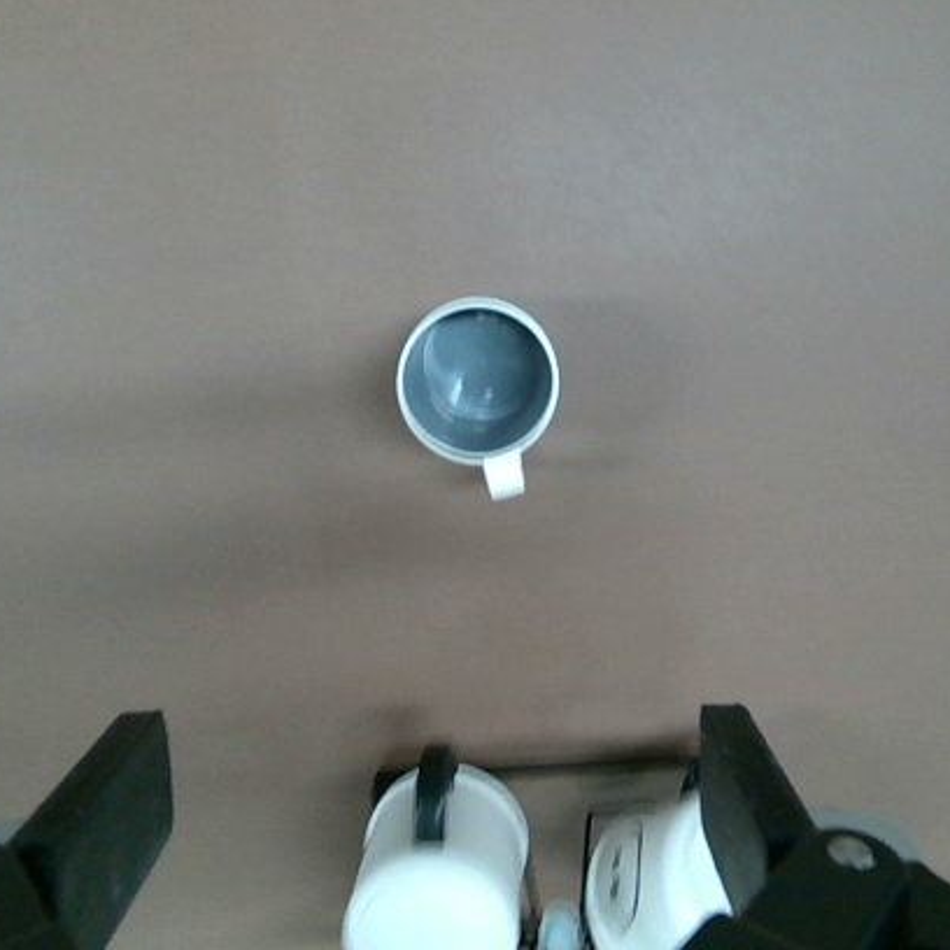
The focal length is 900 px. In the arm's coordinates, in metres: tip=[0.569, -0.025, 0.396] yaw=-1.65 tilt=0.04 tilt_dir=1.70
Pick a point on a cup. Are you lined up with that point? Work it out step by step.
Cup: at (445, 858)
Where the gripper would land: (495, 424)
Error right in the picture ≈ -0.025 m
Error up in the picture ≈ -0.202 m
Picture right, in the arm's axes = (cos(yaw), sin(yaw)) = (cos(-1.65), sin(-1.65)) = (-0.079, -0.997)
Picture up, in the arm's axes = (-sin(yaw), cos(yaw)) = (0.997, -0.079)
Move = error right × picture right + error up × picture up = -0.025 × (-0.079, -0.997) + (-0.202) × (0.997, -0.079) = (-0.199, 0.041) m
Target = tip + move = (0.569, -0.025) + (-0.199, 0.041) = (0.370, 0.016) m
Distance to move = √((-0.199)² + 0.041²) = 0.203 m
Lined up (within 0.02 m)? 0.203 ≥ 0.02, so no
